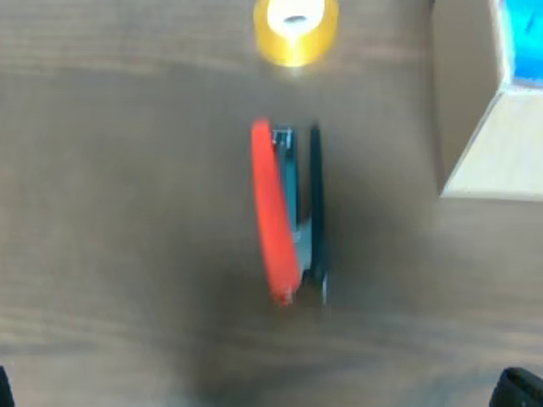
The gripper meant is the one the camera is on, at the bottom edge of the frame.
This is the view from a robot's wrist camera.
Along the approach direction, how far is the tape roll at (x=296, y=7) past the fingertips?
Around 28cm to go.

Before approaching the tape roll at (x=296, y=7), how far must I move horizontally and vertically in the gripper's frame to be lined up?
To center the tape roll at (x=296, y=7) on the tool axis, the gripper moves 3cm to the right and 5cm up.

